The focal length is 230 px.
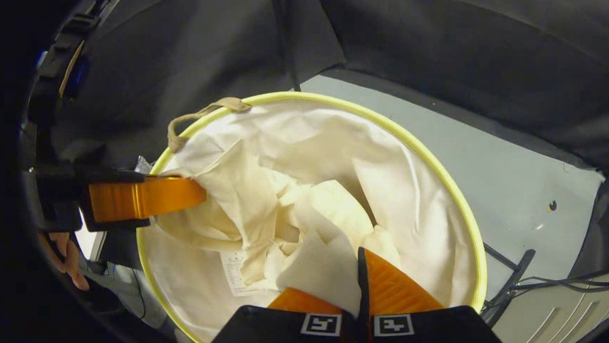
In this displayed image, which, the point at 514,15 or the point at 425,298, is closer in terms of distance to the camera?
the point at 425,298

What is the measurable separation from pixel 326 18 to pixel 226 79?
49.5 cm

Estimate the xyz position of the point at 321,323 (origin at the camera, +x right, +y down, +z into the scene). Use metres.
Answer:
(0.002, 0.065, 0.068)

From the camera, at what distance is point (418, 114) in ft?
2.345

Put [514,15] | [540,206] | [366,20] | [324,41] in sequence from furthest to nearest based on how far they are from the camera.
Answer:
[324,41] > [366,20] > [540,206] > [514,15]

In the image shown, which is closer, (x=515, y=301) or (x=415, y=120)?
(x=515, y=301)

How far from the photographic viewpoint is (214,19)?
0.614 meters

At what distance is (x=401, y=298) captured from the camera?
84 millimetres

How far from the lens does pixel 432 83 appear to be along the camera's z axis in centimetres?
68.2

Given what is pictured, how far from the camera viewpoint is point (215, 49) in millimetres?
730

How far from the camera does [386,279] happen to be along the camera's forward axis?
10.2 centimetres

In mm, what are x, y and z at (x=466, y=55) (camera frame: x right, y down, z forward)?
(500, -430, 497)

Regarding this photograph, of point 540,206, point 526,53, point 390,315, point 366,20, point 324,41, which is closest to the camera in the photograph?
point 390,315

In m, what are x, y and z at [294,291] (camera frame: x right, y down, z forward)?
(-0.009, 0.069, 0.101)

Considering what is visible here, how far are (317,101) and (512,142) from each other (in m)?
0.820

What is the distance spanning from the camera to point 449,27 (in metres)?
0.453

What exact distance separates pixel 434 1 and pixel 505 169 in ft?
2.219

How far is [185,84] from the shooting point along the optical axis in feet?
2.749

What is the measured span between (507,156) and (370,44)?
699mm

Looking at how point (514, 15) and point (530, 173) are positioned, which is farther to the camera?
point (530, 173)

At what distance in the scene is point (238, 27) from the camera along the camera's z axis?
0.667 m

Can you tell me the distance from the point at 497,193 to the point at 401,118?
17.42 inches

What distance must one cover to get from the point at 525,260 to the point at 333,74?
3.527 feet
